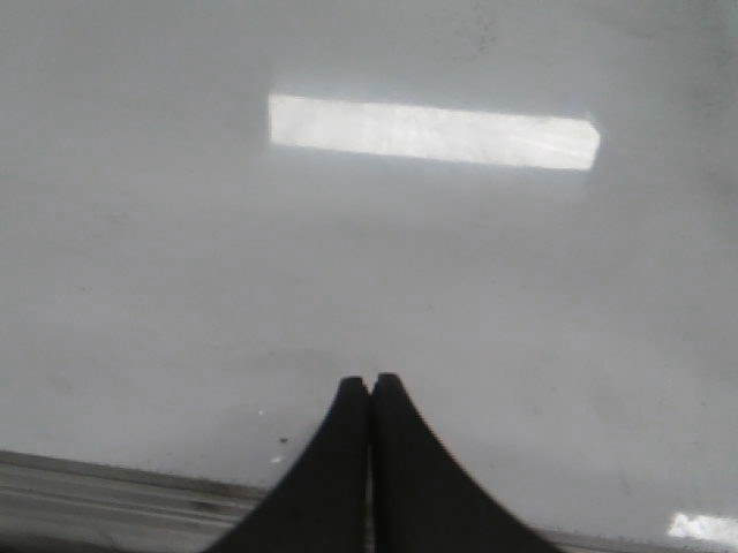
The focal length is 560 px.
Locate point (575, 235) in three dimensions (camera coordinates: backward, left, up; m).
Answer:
(-0.162, -0.058, 0.008)

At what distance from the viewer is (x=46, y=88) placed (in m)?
0.167

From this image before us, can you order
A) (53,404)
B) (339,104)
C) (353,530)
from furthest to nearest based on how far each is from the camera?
(339,104) > (53,404) > (353,530)

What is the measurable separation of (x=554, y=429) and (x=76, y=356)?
0.128 meters

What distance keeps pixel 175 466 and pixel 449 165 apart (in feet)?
0.364

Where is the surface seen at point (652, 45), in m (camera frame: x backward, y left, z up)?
(-0.174, -0.085, 0.067)

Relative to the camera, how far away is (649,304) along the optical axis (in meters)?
0.158

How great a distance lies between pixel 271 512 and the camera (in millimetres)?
70

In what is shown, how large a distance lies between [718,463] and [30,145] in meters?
0.210

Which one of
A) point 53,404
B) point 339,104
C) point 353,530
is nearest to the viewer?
point 353,530

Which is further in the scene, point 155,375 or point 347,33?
point 347,33

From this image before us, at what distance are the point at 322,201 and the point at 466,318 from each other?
2.08 inches

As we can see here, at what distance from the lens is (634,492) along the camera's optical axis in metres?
0.150

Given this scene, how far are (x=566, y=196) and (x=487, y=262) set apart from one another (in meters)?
0.031

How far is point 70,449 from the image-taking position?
14.6 cm

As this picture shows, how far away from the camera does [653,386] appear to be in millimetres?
153

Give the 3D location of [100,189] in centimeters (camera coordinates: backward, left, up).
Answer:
(-16.1, 7.7, 2.1)

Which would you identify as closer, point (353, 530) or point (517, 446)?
point (353, 530)

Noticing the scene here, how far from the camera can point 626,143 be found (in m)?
0.168

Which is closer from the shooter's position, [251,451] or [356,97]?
[251,451]

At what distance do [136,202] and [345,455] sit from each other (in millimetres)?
110

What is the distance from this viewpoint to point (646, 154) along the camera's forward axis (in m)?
0.167

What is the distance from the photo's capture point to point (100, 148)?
164 mm
